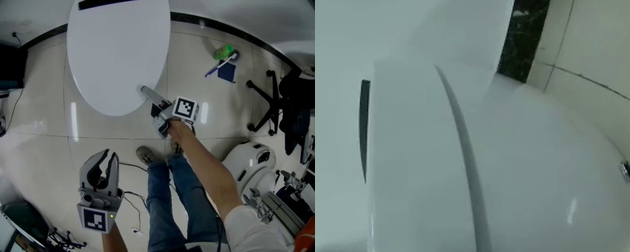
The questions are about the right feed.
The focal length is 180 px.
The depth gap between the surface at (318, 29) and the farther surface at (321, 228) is 28.1 cm.
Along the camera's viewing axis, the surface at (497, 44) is 60.9 cm out.
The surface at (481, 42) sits 59.2 cm from the camera.
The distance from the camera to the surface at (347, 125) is 55.7 cm.
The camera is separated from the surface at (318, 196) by 62.1 cm.
